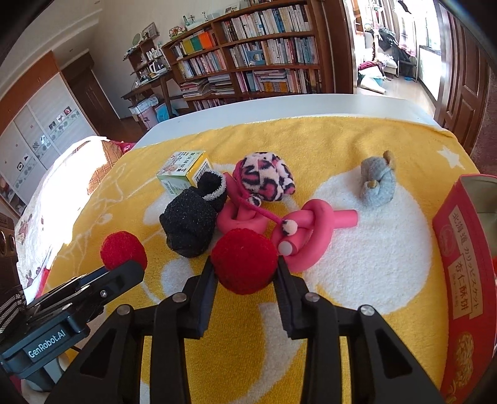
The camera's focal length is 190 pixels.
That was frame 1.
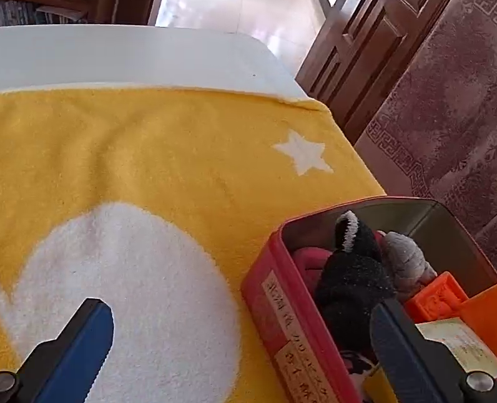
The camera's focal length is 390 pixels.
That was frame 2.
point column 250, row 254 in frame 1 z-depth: 10.0 cm
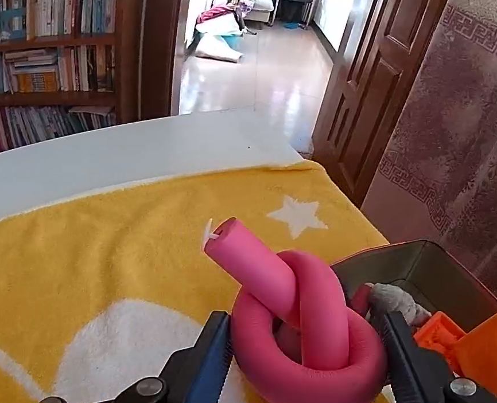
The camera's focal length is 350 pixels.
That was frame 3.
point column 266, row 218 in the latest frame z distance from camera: 35.2 cm
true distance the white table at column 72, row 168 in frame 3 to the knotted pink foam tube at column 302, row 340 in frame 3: 38.2 cm
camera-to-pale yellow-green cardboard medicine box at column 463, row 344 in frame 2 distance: 15.9 cm
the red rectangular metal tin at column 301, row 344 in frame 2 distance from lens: 19.1 cm
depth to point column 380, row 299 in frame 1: 10.5 cm
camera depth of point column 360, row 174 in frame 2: 37.9 cm
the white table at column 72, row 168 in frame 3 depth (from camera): 39.3 cm
